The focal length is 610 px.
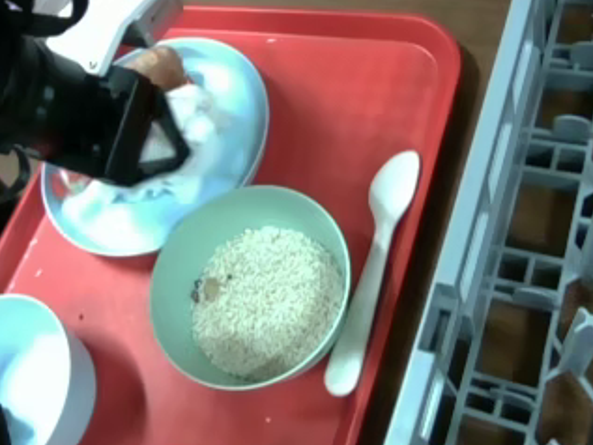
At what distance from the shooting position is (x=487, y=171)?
0.267m

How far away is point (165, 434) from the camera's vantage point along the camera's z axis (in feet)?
1.186

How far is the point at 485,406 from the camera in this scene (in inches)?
12.25

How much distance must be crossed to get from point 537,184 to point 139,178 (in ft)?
0.778

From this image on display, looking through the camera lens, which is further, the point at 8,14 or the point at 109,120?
the point at 109,120

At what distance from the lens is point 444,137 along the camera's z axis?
1.220 ft

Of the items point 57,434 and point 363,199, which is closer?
point 57,434

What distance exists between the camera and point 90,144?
1.108ft

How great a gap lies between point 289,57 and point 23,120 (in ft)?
0.703

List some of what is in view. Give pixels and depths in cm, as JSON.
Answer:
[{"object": "white spoon", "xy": [375, 260], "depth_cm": 36.0}]

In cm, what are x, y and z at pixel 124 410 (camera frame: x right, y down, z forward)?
(-10.6, 11.6, 37.7)

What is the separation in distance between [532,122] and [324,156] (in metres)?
0.132

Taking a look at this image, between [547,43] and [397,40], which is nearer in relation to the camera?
[547,43]

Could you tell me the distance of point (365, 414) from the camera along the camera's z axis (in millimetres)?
320

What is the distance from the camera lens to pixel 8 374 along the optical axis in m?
0.404

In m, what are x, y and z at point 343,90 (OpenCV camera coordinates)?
(0.033, -0.093, 0.427)

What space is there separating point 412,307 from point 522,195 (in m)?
0.092

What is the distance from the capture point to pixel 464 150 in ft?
1.239
